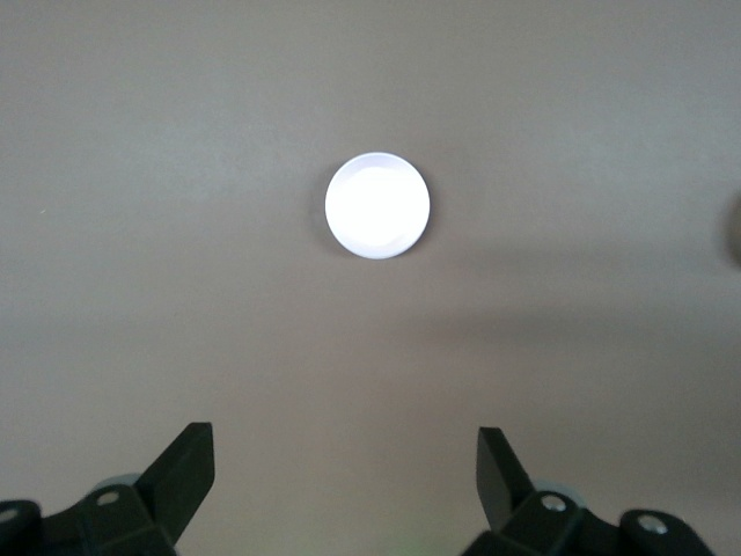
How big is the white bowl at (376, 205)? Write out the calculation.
Actual span ≈ 12.3 cm
Edge pixels: (377, 152), (377, 258)
Apparent span = 258 - 152 = 106 px
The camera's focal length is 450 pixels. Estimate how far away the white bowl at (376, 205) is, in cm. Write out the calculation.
Distance from the camera = focal length × actual span / apparent span = 450 × 12.3 / 106 = 52.2 cm
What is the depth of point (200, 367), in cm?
58.6
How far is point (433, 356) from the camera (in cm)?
58.2
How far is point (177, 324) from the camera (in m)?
0.577
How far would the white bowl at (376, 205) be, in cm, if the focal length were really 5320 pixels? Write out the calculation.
Distance from the camera = focal length × actual span / apparent span = 5320 × 12.3 / 106 = 617.3 cm
